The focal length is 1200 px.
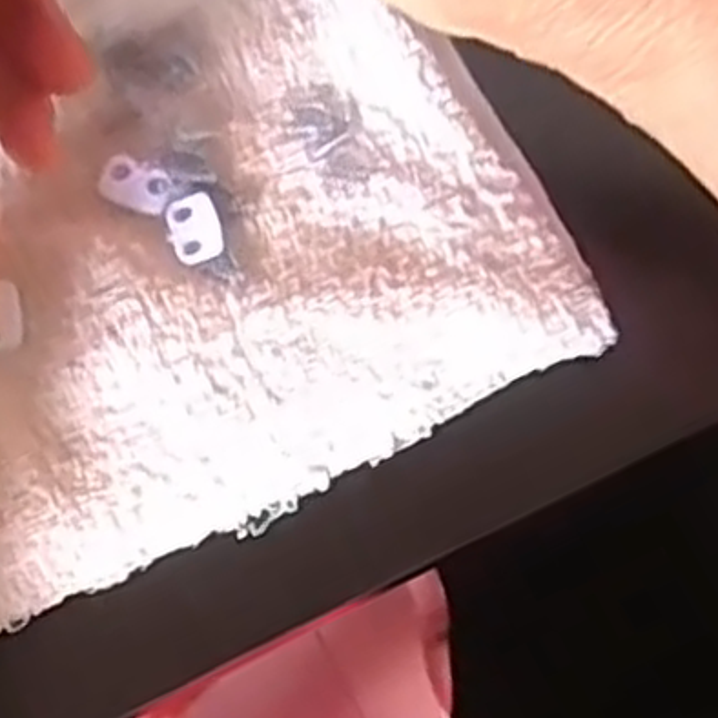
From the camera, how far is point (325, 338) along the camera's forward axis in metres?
0.287

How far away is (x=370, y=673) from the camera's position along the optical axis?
1003mm

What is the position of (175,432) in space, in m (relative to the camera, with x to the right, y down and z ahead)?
(-0.043, 0.017, 0.277)

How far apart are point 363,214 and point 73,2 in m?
0.099

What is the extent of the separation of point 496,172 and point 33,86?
11.6cm

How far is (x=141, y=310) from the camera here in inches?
11.17

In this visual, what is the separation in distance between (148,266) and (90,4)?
83 millimetres

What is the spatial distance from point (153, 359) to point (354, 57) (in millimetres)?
102

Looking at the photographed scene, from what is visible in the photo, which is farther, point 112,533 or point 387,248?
point 387,248

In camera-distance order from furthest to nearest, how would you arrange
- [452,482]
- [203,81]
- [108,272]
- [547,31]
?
[452,482]
[203,81]
[108,272]
[547,31]

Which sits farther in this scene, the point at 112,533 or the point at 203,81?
the point at 203,81

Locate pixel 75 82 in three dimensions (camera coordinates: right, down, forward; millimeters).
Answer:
(-64, -62, 273)

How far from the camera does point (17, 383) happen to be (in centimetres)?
28.2

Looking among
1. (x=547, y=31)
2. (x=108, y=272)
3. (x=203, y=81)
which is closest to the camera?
(x=547, y=31)

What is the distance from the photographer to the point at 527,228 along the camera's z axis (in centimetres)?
30.4

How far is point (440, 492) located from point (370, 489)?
0.110 ft

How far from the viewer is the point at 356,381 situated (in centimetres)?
28.4

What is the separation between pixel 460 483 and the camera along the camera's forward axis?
0.595 metres

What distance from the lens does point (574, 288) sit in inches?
11.85

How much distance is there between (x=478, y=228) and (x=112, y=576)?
0.401 ft

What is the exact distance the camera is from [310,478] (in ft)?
0.941

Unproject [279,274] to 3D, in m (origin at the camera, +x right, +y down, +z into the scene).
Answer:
(-0.020, -0.020, 0.296)

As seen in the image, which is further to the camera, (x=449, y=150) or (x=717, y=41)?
(x=449, y=150)
